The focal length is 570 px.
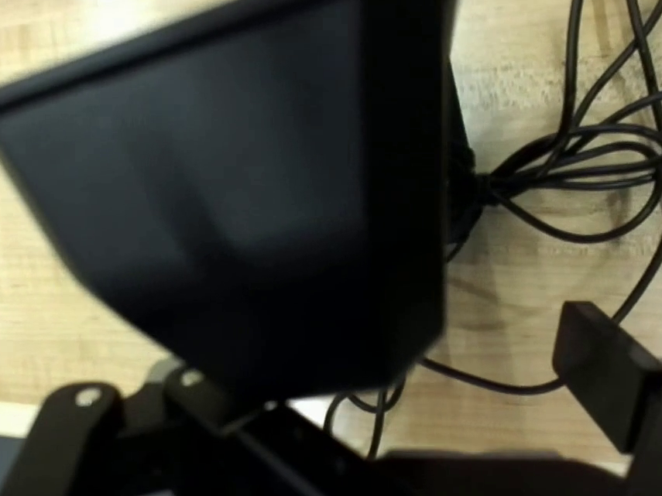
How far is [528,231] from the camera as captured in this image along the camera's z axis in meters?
0.217

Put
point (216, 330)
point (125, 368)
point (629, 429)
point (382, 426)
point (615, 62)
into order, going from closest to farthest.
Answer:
point (216, 330), point (629, 429), point (615, 62), point (382, 426), point (125, 368)

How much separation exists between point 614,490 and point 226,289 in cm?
6.1

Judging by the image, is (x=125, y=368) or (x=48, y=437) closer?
(x=48, y=437)

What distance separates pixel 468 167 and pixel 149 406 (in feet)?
0.493

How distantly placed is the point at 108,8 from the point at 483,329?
0.210 m

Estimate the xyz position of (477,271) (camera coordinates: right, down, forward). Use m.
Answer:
(0.056, 0.009, 0.223)

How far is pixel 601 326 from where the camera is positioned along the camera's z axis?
14.3cm

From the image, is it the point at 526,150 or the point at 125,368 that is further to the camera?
the point at 125,368

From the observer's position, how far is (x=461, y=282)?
22.5 centimetres

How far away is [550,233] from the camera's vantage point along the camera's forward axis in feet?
0.696

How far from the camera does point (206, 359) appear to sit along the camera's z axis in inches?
3.29

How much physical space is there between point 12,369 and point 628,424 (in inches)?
11.06

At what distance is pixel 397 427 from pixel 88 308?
15.6cm

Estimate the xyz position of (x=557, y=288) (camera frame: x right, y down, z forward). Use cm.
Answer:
(8.5, 1.5, 21.8)

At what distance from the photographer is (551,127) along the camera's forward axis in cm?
21.1

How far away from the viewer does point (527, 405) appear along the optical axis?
22.6 centimetres

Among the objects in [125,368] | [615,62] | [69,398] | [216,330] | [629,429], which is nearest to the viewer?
[216,330]

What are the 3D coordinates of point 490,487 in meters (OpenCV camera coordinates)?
(0.025, 0.037, 0.089)

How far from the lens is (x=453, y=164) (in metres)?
0.216

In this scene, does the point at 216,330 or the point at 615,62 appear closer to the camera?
the point at 216,330

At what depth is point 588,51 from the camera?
20.6 cm

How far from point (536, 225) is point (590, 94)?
48mm
